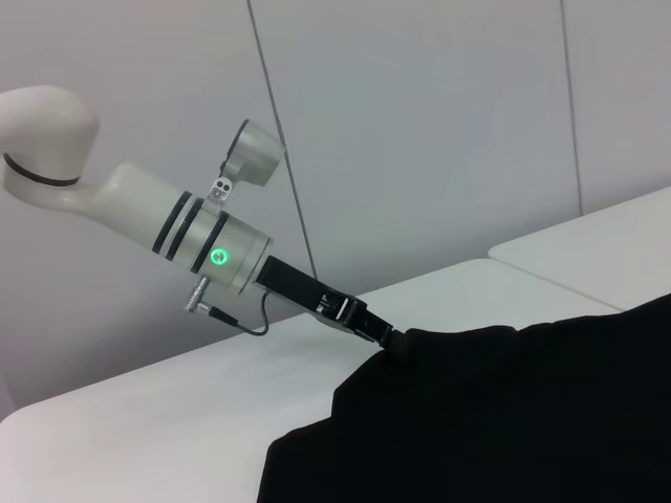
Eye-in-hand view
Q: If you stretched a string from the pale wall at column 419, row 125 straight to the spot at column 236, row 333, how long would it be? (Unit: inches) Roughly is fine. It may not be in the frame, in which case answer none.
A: 14 inches.
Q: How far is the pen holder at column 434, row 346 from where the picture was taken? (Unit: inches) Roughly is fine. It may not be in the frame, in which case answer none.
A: none
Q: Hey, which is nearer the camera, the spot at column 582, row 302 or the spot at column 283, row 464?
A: The spot at column 283, row 464.
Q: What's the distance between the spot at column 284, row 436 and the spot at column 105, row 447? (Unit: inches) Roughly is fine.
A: 7 inches.
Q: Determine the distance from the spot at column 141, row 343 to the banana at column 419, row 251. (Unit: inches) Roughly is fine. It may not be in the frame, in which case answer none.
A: none
